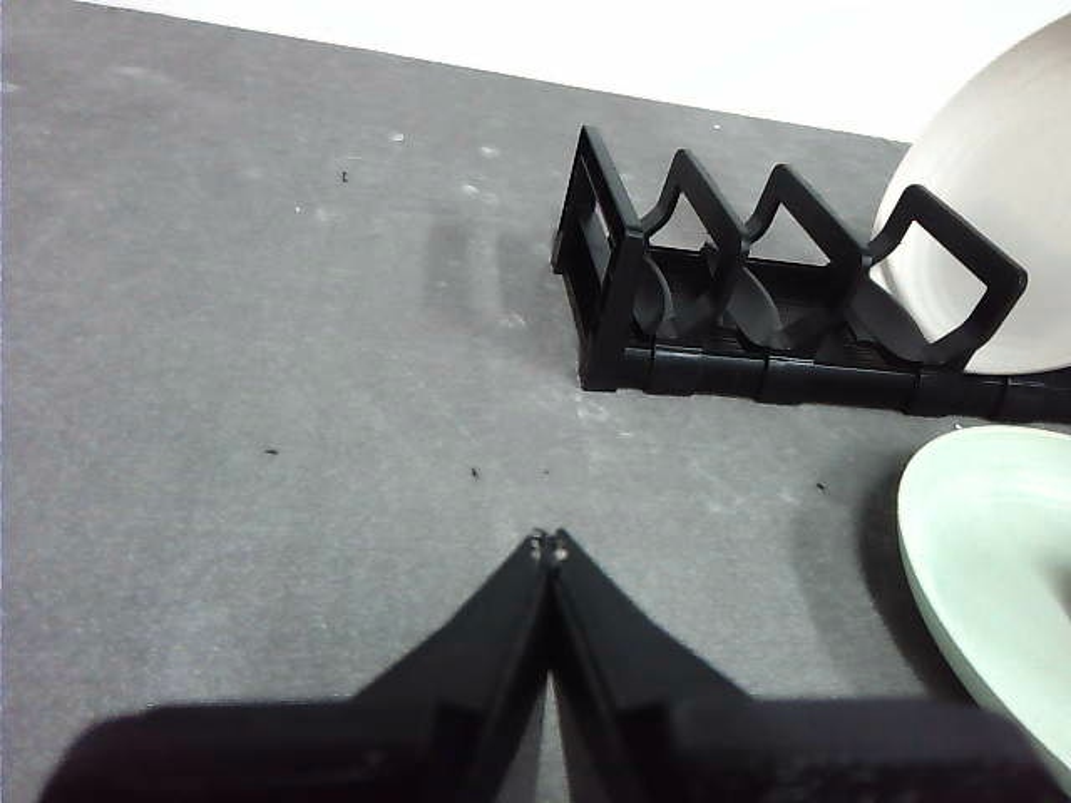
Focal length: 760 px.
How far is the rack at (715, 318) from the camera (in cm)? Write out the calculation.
Physical size: about 22.5 cm
Edges: (553, 255), (1023, 291)
Size in pixels = sqrt((1023 - 553)^2 + (291 - 255)^2) = 471 px
Distance = focal length * physical size / size in pixels = 760 * 22.5 / 471 = 36.3 cm
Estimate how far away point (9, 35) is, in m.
0.527
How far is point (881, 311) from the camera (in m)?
0.408
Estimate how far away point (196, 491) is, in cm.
25.3
